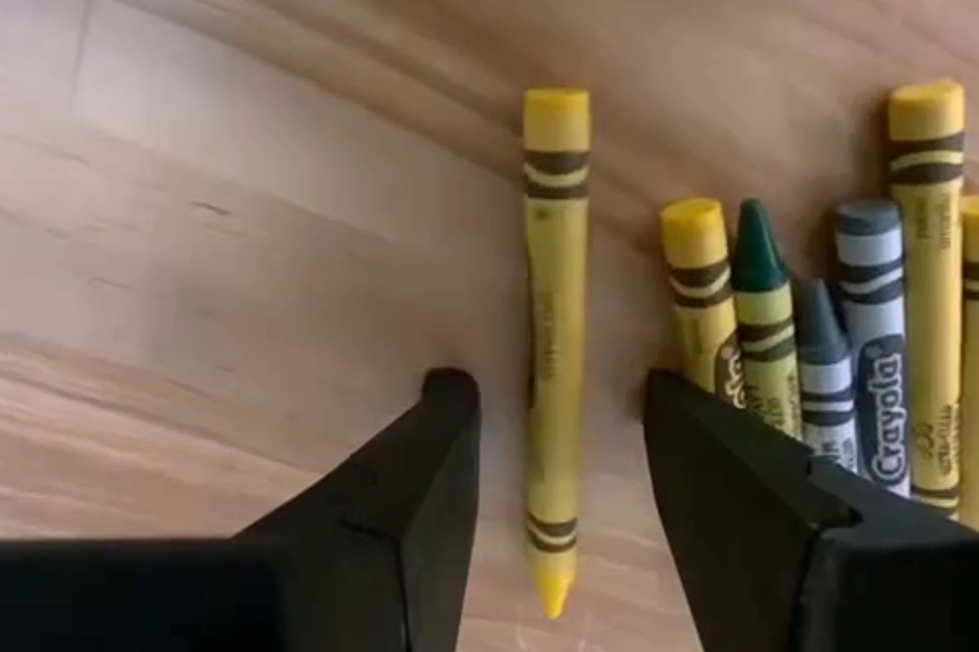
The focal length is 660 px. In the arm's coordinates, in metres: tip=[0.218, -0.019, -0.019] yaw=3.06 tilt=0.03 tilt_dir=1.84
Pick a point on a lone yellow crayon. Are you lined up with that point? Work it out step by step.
Lone yellow crayon: pixel (553, 346)
Spot straight below the gripper: (571, 398)
Gap right in the picture ≈ -0.004 m
Gap up in the picture ≈ 0.013 m
Picture right, in the arm's axes = (cos(yaw), sin(yaw)) = (cos(3.06), sin(3.06)) = (-0.997, 0.082)
Picture up, in the arm's axes = (-sin(yaw), cos(yaw)) = (-0.082, -0.997)
Move = gap right × picture right + gap up × picture up = -0.004 × (-0.997, 0.082) + 0.013 × (-0.082, -0.997) = (0.003, -0.013) m
New position = tip + move = (0.218, -0.019) + (0.003, -0.013) = (0.221, -0.032) m
Length of the move = √(0.003² + (-0.013)²) = 0.013 m
Lined up (within 0.02 m)? 0.013 < 0.02, so yes
